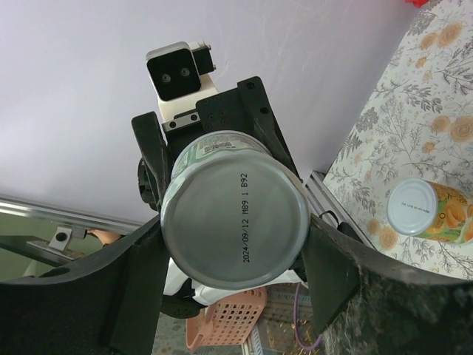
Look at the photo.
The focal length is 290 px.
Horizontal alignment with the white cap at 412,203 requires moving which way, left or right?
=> Right.
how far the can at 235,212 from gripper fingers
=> 3 centimetres.
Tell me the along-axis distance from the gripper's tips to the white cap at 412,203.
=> 13 centimetres.
